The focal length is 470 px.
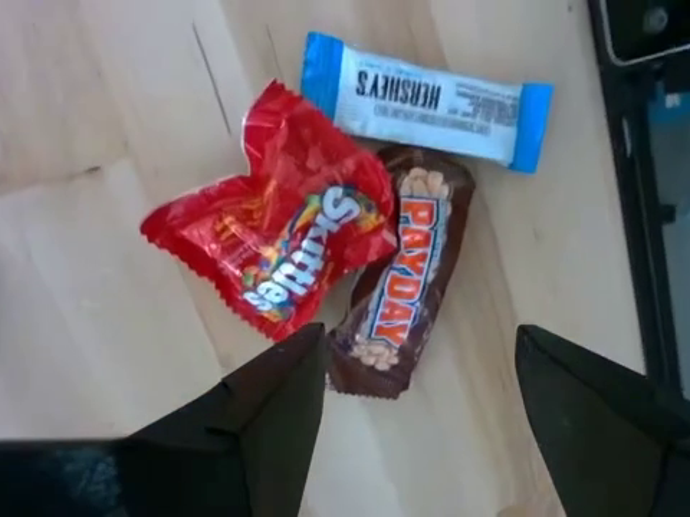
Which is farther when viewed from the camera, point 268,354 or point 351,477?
point 351,477

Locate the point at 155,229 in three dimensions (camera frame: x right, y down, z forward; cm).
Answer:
(-6.1, -1.0, 15.7)

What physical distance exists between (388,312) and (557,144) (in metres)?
0.103

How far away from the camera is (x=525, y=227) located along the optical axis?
0.197 meters

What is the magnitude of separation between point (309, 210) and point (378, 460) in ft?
0.396

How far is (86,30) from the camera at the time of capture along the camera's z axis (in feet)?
0.509

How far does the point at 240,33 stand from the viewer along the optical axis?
16.3 centimetres

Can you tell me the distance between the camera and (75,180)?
6.40 inches

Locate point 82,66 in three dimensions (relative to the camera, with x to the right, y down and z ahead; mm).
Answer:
(-84, -62, 157)

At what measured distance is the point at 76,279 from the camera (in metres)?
0.168

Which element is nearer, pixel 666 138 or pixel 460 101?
pixel 460 101

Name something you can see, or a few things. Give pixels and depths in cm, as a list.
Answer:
- red pack (278,243): 15.6 cm
- dark brown bar (401,280): 16.6 cm
- light blue-and-white bar (427,101): 16.8 cm

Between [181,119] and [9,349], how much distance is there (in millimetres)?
100

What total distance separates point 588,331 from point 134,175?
204mm

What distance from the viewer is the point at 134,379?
0.179 meters

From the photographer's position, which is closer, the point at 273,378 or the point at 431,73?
the point at 273,378

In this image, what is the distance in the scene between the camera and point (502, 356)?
20.7 centimetres

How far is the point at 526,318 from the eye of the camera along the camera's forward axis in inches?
8.08
